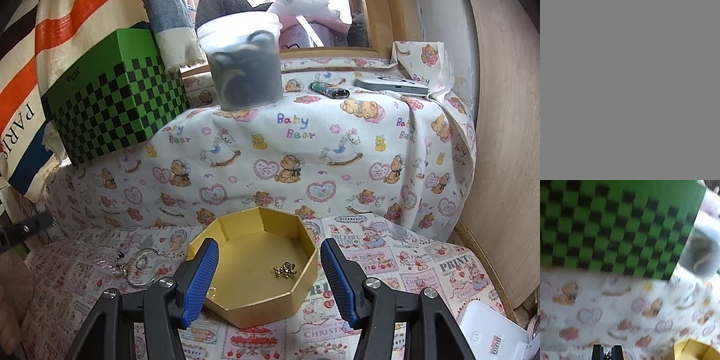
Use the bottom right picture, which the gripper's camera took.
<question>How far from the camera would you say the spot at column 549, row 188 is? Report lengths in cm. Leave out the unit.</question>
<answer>15.0</answer>
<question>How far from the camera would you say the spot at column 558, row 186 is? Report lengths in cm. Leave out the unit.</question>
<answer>15.2</answer>
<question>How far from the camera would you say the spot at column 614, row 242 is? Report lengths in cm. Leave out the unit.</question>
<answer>19.7</answer>
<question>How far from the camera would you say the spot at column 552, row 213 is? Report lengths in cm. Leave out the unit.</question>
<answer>16.1</answer>
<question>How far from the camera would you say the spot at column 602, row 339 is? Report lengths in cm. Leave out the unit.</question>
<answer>28.8</answer>
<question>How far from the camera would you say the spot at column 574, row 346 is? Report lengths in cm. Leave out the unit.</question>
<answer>27.0</answer>
